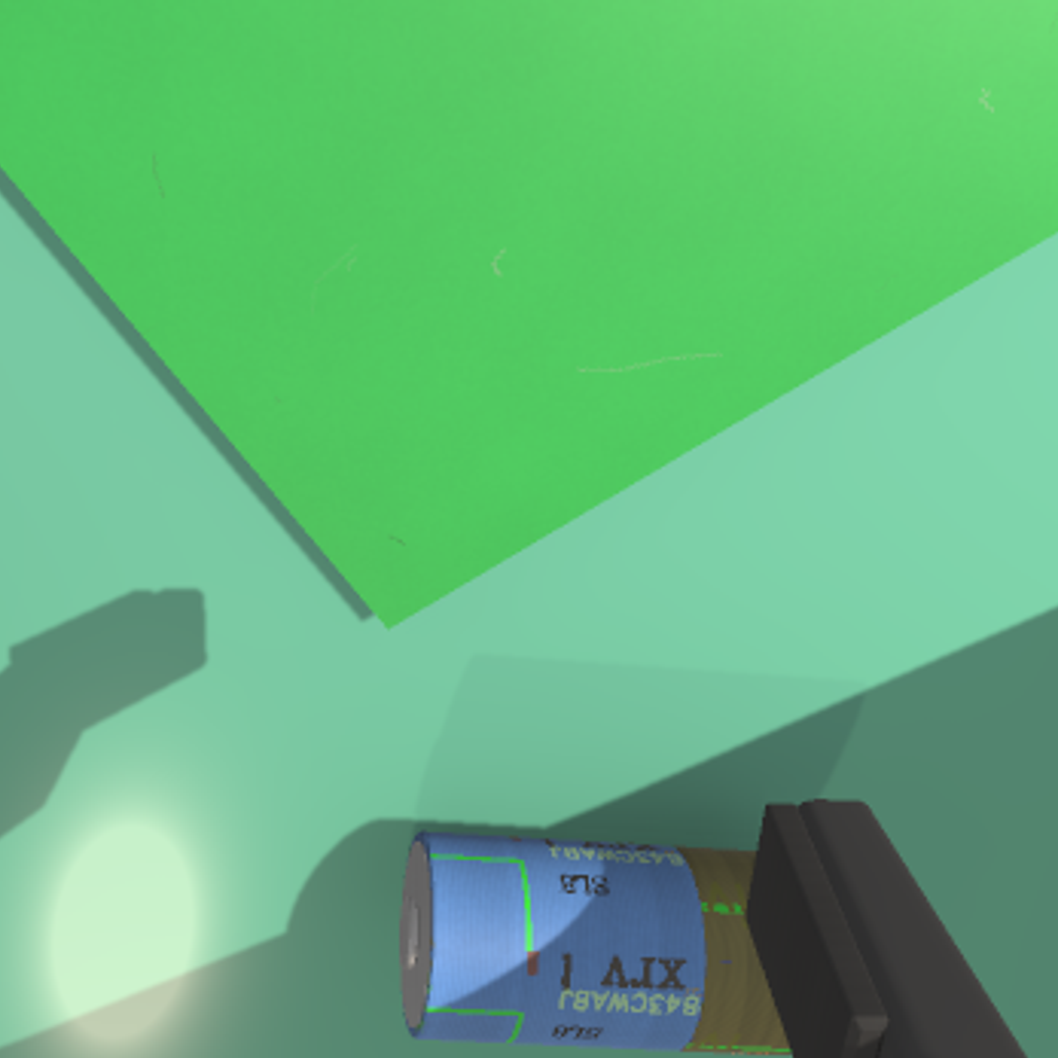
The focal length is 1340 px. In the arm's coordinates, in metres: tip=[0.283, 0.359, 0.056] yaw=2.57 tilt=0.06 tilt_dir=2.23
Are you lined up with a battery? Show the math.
Battery: pixel (583, 946)
Spot straight below the gripper: (231, 433)
Error right in the picture: about 0.042 m
Error up in the picture: about -0.064 m
Picture right, in the arm's axes = (cos(yaw), sin(yaw)) = (cos(2.57), sin(2.57)) = (-0.841, 0.541)
Picture up, in the arm's axes = (-sin(yaw), cos(yaw)) = (-0.541, -0.841)
Move = error right * picture right + error up * picture up = 0.042 * (-0.841, 0.541) + (-0.064) * (-0.541, -0.841) = (-0.001, 0.077) m
Goal = tip + move = (0.283, 0.359) + (-0.001, 0.077) = (0.282, 0.436) m
Distance to move = sqrt((-0.001)^2 + 0.077^2) = 0.077 m
Lined up (within 0.02 m)? 0.077 >= 0.02, so no
